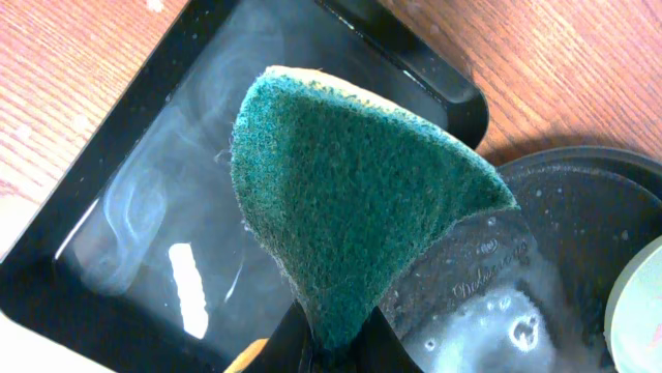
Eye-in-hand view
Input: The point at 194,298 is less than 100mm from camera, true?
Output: No.
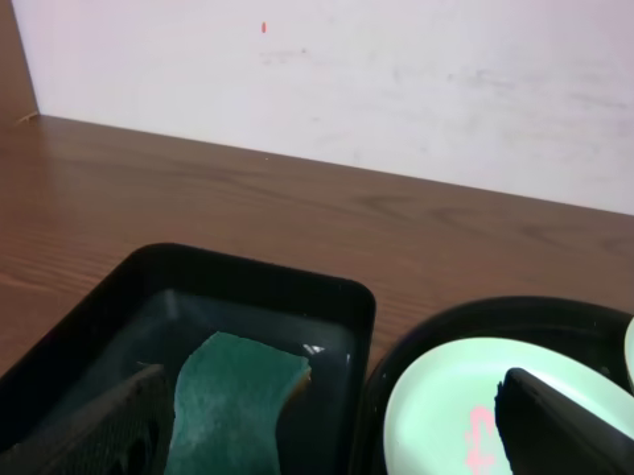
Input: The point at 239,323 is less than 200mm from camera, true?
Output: No.
